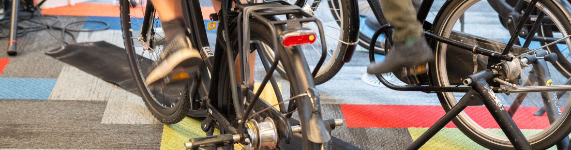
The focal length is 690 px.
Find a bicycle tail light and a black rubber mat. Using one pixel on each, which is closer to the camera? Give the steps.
Bicycle tail light: pixel (297, 37), depth ≈ 207.9 cm
Black rubber mat: pixel (99, 61), depth ≈ 384.1 cm
Compare the depths: 207.9 < 384.1
Closer: bicycle tail light
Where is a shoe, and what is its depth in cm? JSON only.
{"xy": [404, 57], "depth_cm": 233.8}
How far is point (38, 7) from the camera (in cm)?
492.0
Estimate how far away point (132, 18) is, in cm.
307.6
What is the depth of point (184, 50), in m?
2.651
